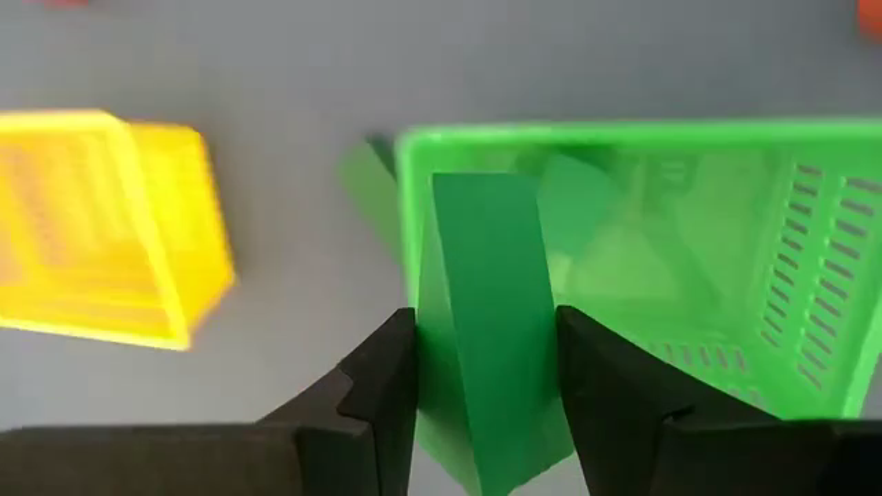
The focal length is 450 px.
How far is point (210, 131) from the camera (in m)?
0.236
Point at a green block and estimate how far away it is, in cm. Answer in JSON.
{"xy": [491, 427], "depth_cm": 8.2}
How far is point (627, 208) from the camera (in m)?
0.192
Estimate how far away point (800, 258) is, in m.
0.163
